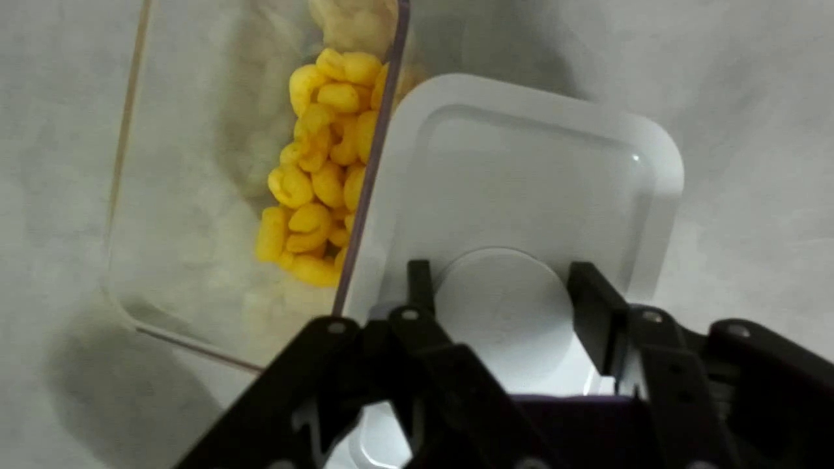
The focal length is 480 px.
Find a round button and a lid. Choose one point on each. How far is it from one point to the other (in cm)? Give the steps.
Round button: pixel (505, 306), depth ≈ 16.5 cm
Lid: pixel (520, 169), depth ≈ 17.2 cm
Gap across the image ≈ 4.9 cm
Depth gap = 17.2 − 16.5 = 0.7 cm
Straight-line distance = √(gap across the image² + depth gap²) = √(4.9² + 0.7²) = 4.9 cm
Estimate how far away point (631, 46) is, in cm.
29.1
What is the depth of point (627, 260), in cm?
17.4
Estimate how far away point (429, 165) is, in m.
0.17
